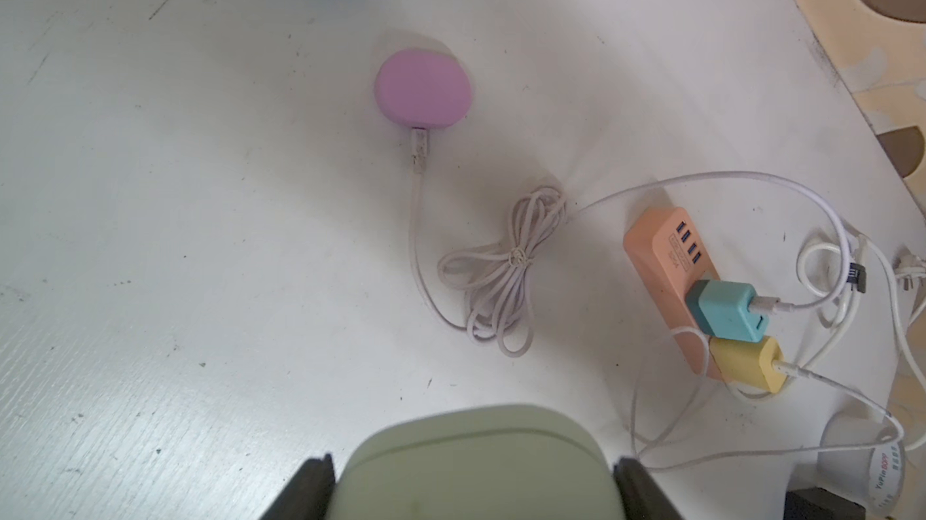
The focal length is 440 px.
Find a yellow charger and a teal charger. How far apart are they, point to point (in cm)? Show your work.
Yellow charger: at (747, 364), depth ≈ 35.0 cm
Teal charger: at (724, 309), depth ≈ 33.3 cm
Difference across the image ≈ 5.2 cm
Depth difference = 35.0 − 33.3 = 1.7 cm
Total distance = √(difference across the image² + depth difference²) = √(5.2² + 1.7²) = 5.5 cm
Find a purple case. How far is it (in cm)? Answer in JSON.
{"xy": [423, 86], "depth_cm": 26.9}
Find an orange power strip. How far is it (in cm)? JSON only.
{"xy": [658, 243], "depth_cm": 34.9}
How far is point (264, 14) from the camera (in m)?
0.249
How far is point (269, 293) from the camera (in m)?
0.250
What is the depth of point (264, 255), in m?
0.249
